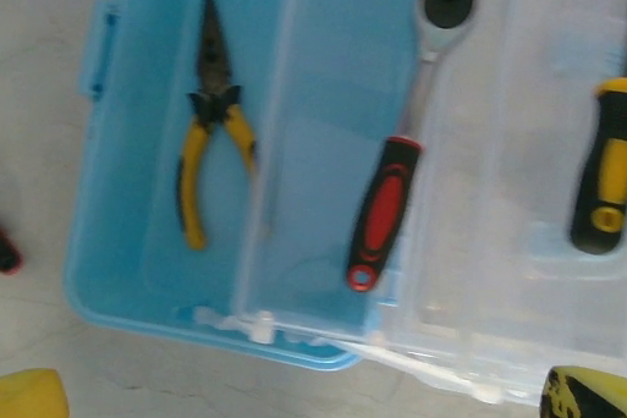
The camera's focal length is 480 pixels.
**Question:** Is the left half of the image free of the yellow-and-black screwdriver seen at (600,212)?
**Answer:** yes

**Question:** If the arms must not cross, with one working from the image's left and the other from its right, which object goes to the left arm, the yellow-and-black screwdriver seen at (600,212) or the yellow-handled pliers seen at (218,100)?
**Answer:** the yellow-handled pliers

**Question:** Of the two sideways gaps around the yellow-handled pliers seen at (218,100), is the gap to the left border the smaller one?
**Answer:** yes

